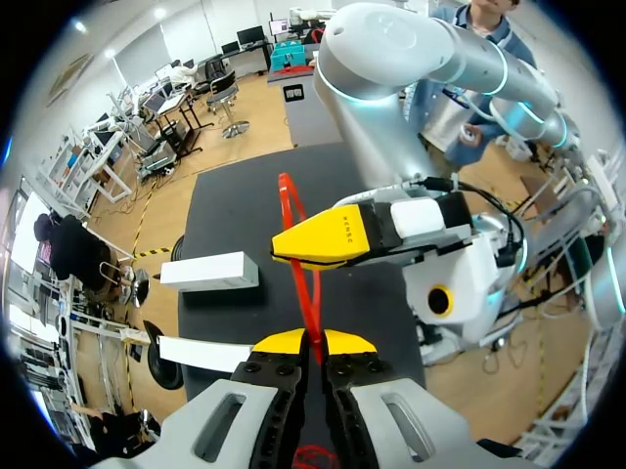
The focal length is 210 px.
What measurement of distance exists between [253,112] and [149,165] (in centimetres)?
161.3

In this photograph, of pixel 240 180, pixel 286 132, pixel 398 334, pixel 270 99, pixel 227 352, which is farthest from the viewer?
pixel 270 99

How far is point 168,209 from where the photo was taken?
1.772 metres

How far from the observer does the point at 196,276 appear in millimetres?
456

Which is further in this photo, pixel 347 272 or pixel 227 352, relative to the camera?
pixel 347 272

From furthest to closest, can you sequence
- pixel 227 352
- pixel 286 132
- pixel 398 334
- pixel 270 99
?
pixel 270 99 → pixel 286 132 → pixel 398 334 → pixel 227 352

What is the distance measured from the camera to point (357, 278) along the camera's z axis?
1.773ft

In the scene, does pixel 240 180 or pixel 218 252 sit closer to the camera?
pixel 218 252

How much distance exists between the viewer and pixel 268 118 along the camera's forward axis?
227.9 centimetres

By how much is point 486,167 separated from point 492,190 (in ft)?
1.227

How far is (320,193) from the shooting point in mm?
669

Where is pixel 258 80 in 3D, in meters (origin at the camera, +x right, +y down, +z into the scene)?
(-1.171, -3.209, 3.074)

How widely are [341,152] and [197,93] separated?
3068 millimetres

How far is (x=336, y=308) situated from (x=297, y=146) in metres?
1.723

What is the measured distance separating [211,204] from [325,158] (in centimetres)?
46.0

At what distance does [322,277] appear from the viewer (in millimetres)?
548

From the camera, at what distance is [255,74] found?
3.309 m

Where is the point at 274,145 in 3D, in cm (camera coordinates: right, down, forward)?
(-46.2, -103.3, 201.1)

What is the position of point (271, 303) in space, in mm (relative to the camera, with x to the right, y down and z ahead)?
(-123, 165, 528)

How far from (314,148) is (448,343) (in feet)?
4.221

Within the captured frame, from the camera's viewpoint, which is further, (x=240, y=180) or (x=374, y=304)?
(x=240, y=180)

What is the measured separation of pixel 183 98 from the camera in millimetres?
1530

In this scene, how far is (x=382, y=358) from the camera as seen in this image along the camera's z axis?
44.4 cm
